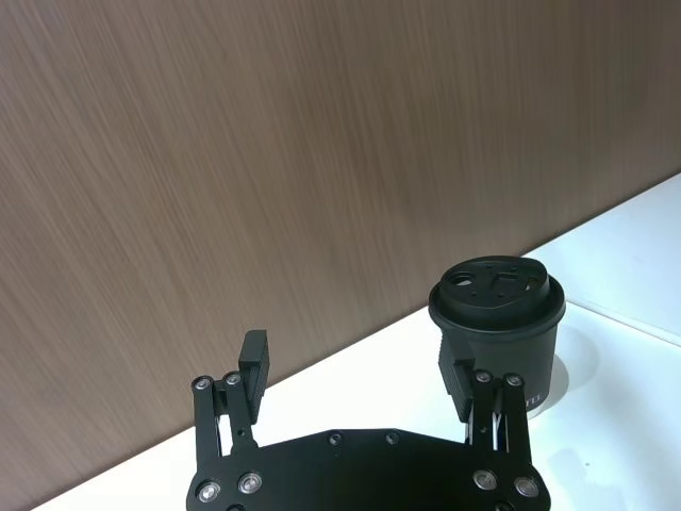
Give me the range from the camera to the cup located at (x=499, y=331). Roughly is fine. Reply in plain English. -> About 10 inches.
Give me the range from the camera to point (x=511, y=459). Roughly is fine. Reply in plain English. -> About 5 inches.
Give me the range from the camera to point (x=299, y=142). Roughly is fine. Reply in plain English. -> About 14 inches.
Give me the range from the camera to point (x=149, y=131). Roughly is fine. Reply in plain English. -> About 12 inches.
